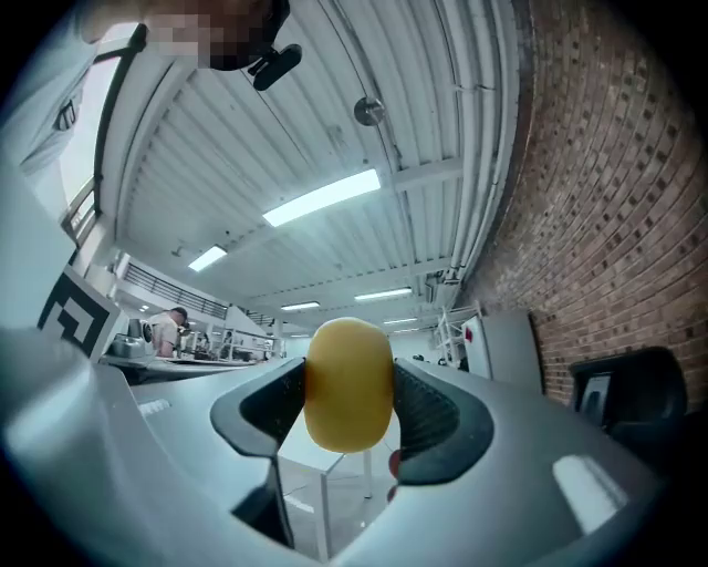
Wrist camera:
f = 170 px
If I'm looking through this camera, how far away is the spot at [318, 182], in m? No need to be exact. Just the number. 1.48
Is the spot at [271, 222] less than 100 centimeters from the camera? no
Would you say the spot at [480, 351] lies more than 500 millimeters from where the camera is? yes
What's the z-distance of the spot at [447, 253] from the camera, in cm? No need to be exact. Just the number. 264
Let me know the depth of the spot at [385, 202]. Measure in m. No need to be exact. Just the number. 1.74
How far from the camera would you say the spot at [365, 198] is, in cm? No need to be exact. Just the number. 148
